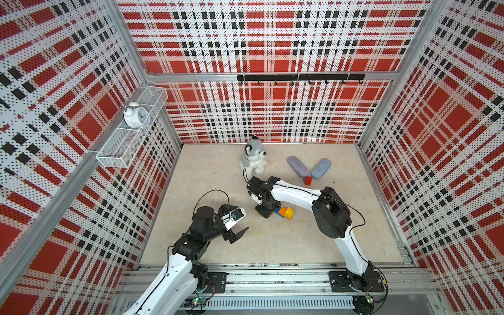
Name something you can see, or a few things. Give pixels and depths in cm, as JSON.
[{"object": "blue grey oval case", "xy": [324, 164], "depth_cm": 109.0}, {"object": "white wire mesh shelf", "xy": [117, 151], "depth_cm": 69.4}]
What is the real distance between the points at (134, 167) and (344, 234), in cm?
87.6
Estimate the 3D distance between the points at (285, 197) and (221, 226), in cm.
25.6
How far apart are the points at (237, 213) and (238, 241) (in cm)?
26.8
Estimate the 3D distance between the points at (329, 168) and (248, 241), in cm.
59.9
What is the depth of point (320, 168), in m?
1.08
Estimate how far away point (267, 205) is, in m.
0.79
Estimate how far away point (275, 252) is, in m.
0.82
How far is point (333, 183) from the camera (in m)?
1.05
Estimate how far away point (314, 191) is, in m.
0.59
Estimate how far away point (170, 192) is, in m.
1.04
